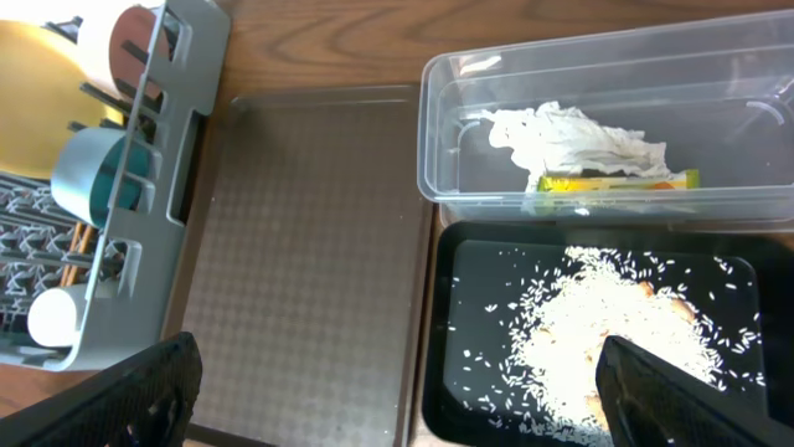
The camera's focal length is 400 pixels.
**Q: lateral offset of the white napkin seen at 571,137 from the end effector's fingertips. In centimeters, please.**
Around 16.3 centimeters to the right.

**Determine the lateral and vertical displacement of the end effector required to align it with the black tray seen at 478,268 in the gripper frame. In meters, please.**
The sideways and vertical offset from the gripper's axis to the black tray seen at 478,268 is 0.080 meters to the right and 0.132 meters down.

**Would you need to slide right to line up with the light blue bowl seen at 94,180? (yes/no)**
No

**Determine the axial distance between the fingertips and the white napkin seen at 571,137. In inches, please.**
Roughly 11.9 inches ahead of the tips.

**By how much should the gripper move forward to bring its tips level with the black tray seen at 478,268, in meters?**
Estimated 0.266 meters.

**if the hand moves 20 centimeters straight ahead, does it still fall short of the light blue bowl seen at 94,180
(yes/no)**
Yes

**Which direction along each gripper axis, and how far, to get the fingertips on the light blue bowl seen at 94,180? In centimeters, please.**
You'd move 30.1 centimeters to the left, 5.7 centimeters down and 30.6 centimeters forward.

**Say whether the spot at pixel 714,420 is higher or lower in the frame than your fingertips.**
The spot at pixel 714,420 is lower in the frame.

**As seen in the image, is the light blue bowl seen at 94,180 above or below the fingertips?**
In the image, the light blue bowl seen at 94,180 is above the fingertips.

